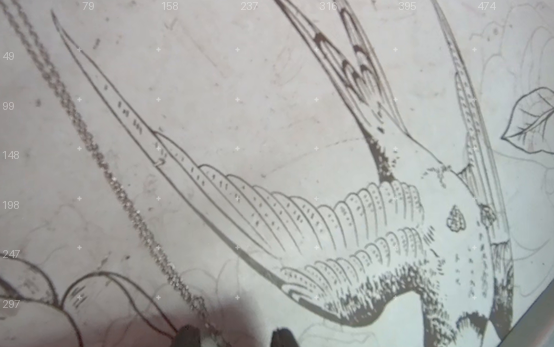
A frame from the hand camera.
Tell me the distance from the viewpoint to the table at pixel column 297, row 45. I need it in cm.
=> 11.7
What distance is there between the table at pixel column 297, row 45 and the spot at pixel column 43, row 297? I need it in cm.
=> 9.7
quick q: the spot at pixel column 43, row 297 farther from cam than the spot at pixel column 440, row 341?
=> No
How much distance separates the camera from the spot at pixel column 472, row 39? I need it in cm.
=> 14.8
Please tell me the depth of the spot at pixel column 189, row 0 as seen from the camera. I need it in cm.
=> 10.3
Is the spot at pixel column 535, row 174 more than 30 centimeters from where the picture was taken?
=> No
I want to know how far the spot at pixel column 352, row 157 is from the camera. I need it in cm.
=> 12.4
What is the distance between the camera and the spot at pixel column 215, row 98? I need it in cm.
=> 10.6
